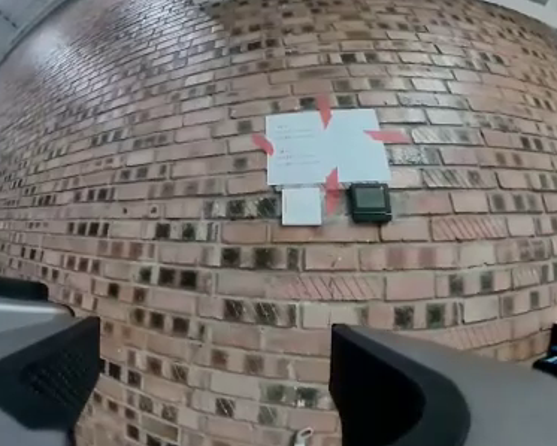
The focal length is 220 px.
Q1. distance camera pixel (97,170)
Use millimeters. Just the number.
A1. 625

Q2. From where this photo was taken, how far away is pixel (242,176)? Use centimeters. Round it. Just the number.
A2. 57

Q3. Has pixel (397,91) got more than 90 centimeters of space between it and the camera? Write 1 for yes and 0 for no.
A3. 0

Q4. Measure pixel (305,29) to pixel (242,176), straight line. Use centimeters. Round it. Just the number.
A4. 62

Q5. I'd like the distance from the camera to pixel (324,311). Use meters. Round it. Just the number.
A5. 0.48

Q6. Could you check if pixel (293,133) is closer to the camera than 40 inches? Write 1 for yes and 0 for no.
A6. 1

